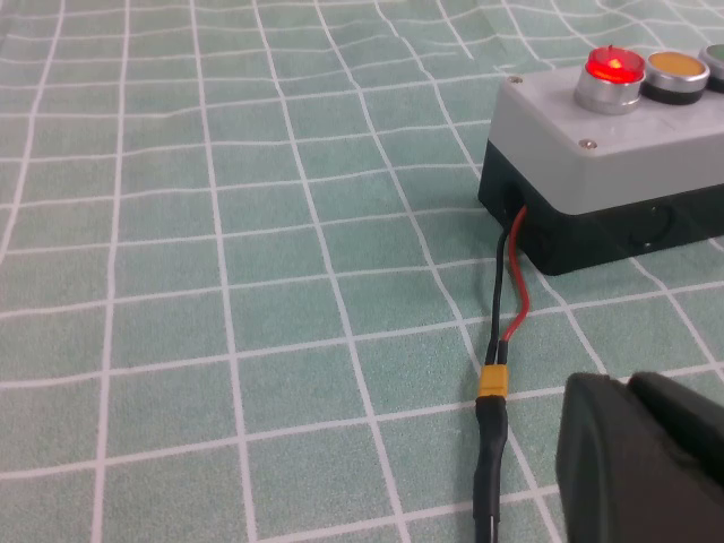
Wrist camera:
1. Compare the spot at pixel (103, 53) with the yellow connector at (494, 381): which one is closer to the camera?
That would be the yellow connector at (494, 381).
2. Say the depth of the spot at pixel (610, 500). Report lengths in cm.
I'd estimate 8.0 cm.
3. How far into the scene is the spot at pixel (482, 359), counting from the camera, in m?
Around 0.277 m.
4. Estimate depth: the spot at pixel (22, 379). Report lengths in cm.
Somewhere near 26.4 cm.
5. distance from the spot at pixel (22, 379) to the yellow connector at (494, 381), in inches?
Close to 7.1 in.
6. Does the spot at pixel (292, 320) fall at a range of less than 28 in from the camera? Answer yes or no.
Yes
